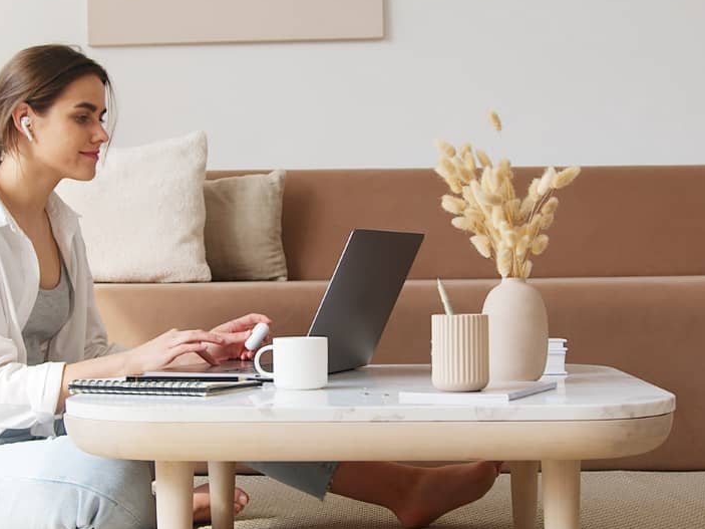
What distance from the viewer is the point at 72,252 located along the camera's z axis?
7.02ft

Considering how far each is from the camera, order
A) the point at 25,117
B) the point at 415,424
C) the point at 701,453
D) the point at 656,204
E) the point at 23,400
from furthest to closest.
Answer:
the point at 656,204, the point at 701,453, the point at 25,117, the point at 23,400, the point at 415,424

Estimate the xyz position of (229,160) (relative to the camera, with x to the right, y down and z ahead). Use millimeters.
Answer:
(-405, -342, 3718)

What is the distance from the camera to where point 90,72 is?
6.63 feet

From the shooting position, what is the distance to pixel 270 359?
1.90 meters

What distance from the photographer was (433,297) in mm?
2805

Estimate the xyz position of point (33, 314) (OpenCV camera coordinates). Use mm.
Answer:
(-574, 90, 2036)

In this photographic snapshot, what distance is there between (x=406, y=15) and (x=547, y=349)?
221 cm

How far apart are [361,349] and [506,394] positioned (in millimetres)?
485

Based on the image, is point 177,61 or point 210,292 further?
point 177,61

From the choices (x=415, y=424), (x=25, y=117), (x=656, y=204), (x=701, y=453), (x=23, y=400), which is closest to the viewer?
(x=415, y=424)

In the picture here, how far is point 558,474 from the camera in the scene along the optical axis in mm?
1453

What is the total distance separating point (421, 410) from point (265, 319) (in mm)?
583

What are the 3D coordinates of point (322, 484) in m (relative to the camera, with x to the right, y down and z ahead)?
(-0.05, 0.36, 1.88)

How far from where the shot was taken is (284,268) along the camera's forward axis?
3.27 meters

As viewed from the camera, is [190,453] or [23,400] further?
[23,400]

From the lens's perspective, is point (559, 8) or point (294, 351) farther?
point (559, 8)

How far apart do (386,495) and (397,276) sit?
0.50 meters

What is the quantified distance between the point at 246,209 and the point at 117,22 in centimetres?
91

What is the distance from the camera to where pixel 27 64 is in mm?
1961

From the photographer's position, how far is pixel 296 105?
372 cm

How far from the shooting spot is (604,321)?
281 centimetres

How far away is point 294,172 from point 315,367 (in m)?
1.99
